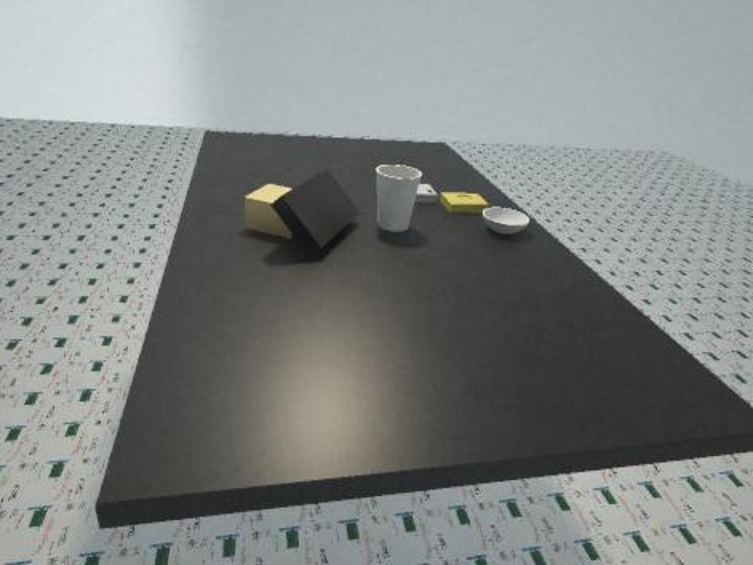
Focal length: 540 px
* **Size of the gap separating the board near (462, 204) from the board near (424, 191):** 12 mm
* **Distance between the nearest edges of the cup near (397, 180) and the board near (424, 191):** 115 mm
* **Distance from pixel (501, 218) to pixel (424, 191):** 179 mm
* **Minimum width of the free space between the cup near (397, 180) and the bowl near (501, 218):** 139 mm
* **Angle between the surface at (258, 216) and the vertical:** 0°
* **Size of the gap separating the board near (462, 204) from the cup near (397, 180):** 123 mm
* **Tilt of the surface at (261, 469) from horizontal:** 0°
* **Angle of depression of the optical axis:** 28°
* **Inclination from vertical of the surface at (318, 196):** 44°
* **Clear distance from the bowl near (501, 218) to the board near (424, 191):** 125 mm
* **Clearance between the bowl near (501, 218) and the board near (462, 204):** 46 mm
